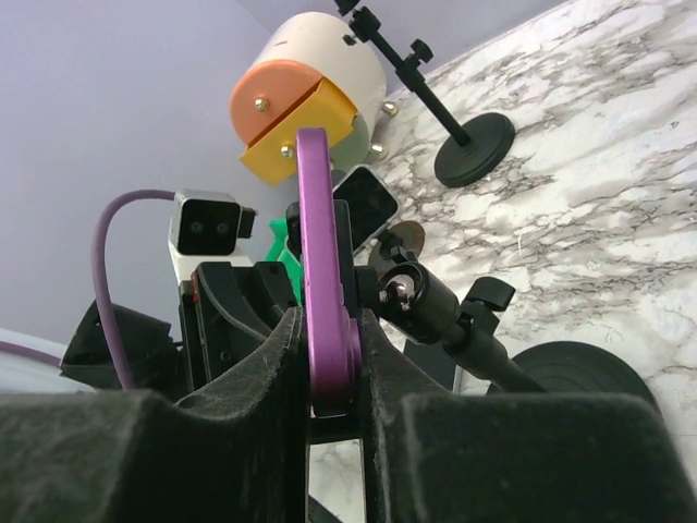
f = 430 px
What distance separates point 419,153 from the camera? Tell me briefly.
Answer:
663 millimetres from the camera.
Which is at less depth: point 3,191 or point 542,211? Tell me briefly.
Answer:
I'd say point 542,211.
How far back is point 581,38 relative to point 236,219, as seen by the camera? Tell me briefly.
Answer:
221 millimetres farther.
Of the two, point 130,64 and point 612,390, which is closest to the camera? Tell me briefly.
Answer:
Point 612,390 is nearer.
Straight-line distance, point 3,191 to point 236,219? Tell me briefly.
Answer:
Best guess: 574 millimetres.
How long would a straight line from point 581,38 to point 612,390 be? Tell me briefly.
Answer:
Looks like 456 millimetres.
